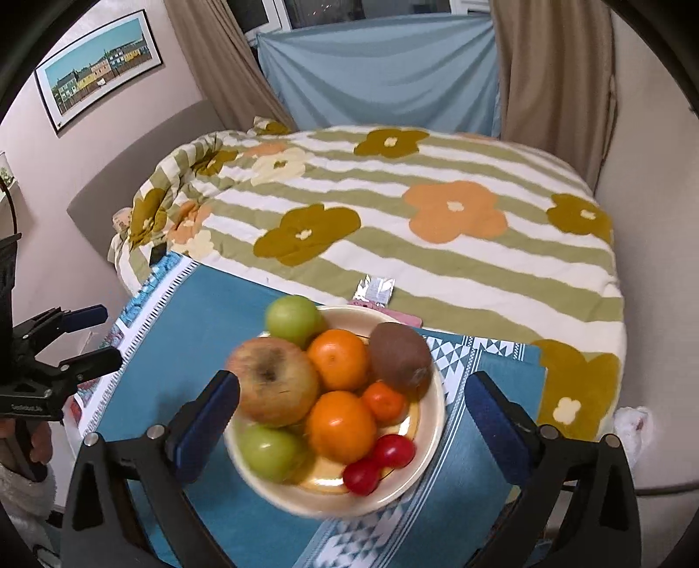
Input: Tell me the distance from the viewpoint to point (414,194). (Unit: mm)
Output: About 695 mm.
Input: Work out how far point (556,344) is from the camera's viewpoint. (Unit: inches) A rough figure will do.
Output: About 15 in.
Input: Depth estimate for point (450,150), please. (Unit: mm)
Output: About 786 mm.
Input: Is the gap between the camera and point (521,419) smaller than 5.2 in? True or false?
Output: True.
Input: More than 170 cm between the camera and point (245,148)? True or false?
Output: False.
